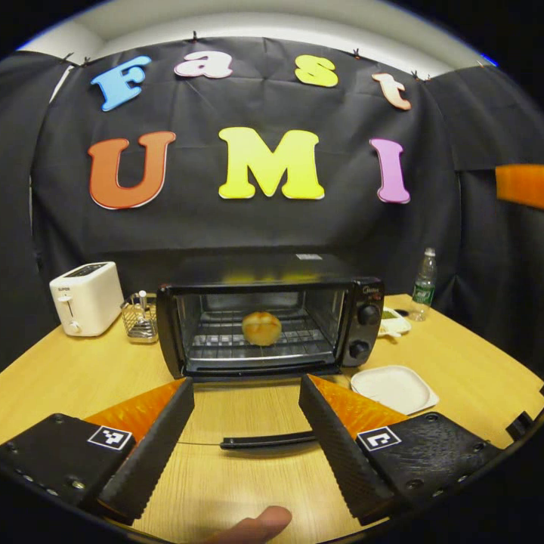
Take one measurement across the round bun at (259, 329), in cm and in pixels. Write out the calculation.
Actual size: about 6.4 cm
Opposite edges: (242, 329), (281, 329)
Apparent size = 281 - 242 = 39 px
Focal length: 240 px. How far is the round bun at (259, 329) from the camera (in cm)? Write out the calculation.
Distance from the camera = focal length * actual size / apparent size = 240 * 6.4 / 39 = 39.4 cm
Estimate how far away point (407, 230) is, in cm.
73.5
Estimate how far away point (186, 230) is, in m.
0.67
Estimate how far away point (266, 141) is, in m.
0.65
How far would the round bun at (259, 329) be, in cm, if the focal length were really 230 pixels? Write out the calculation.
Distance from the camera = focal length * actual size / apparent size = 230 * 6.4 / 39 = 37.7 cm
